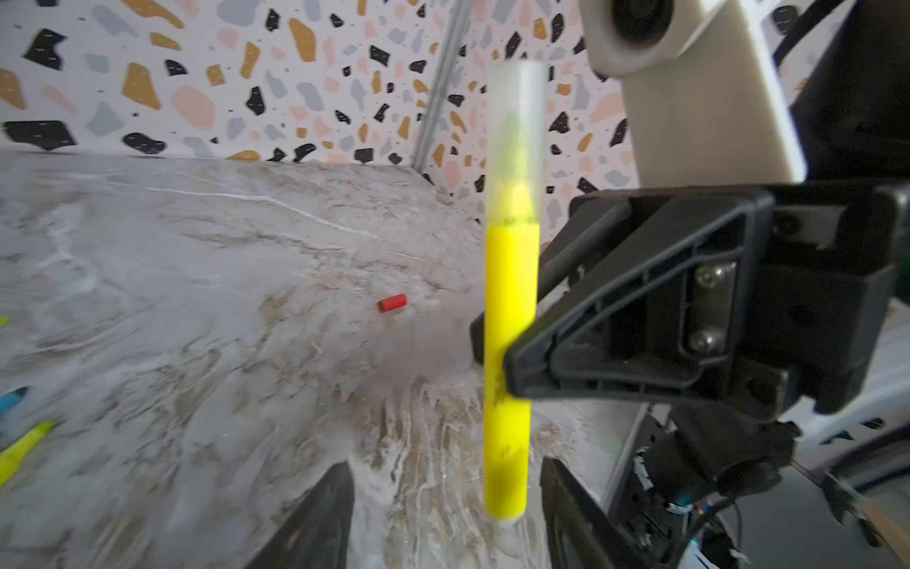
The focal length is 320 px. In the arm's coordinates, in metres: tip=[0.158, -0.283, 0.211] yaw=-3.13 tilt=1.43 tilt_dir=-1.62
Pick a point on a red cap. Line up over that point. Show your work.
Red cap: pixel (392, 302)
Going straight down, the gripper lands: below the picture
Error right in the picture ≈ -0.008 m
Error up in the picture ≈ 0.296 m
Picture right, in the arm's axes = (cos(yaw), sin(yaw)) = (cos(-3.13), sin(-3.13)) = (-1.000, -0.012)
Picture up, in the arm's axes = (-sin(yaw), cos(yaw)) = (0.012, -1.000)
Move = error right · picture right + error up · picture up = -0.008 · (-1.000, -0.012) + 0.296 · (0.012, -1.000) = (0.012, -0.296) m
Goal = tip + move = (0.158, -0.283) + (0.012, -0.296) = (0.170, -0.579) m
Distance to move = √(0.012² + (-0.296)²) = 0.296 m
Lined up already (within 0.02 m)? 0.296 ≥ 0.02, so no
